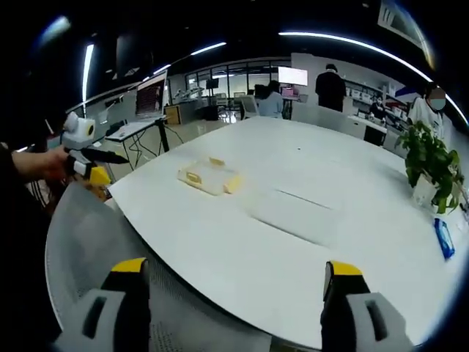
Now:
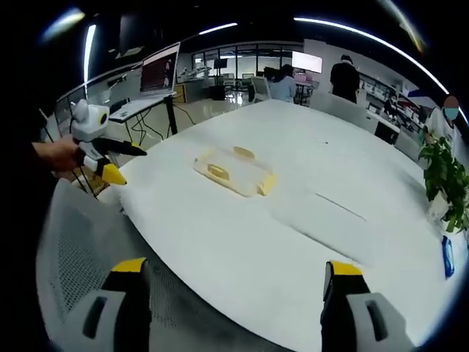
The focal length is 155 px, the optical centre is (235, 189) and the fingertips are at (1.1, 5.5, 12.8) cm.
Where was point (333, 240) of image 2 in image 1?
[297, 227]
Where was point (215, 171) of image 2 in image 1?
[191, 177]
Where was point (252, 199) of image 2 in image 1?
[220, 198]
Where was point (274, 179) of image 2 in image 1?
[240, 180]
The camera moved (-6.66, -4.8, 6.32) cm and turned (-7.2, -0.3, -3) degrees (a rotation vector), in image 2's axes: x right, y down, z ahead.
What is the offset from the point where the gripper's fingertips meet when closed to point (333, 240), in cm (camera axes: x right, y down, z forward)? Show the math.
Match in image 1: (297, 227)
Lens distortion: too large to triangulate
Depth: about 22.3 cm
Right of the camera: about 17.4 cm
Down from the camera: about 9.0 cm
Offset = (right, down, depth) - fingertips = (17.4, 9.0, 22.3) - (1.1, 5.5, 12.8) = (16.3, 3.5, 9.5) cm
Would closing now pinch that exact spot? no
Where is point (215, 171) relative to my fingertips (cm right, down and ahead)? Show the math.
Match in image 1: (191, 177)
Lens distortion: small
Without the rotation = (191, 177) rotated by (7.2, 0.3, 3) degrees = (192, 155)
Parallax in x = 192 - 215 = -23 px
Pixels from centre = 192 - 235 = -43 px
Depth = (focal length * move right - pixels from centre * move ahead) / parallax = (155 * (-6.66) - (-43) * 6.32) / (-23) = (-1032.3 - (-271.76)) / (-23) = -760.54 / (-23) = 33.1 cm
Right of the camera = (x - centre x) * depth / focal length = (215 - 235) * 33.1 / 155 = -4.3 cm
Down from the camera = (y - centre y) * depth / focal length = (171 - 189) * 33.1 / 155 = -3.8 cm
Offset = (right, down, depth) - fingertips = (-4.3, -3.8, 33.1) - (1.1, 5.5, 12.8) = (-5.4, -9.3, 20.3) cm
Would closing now pinch that exact spot? no
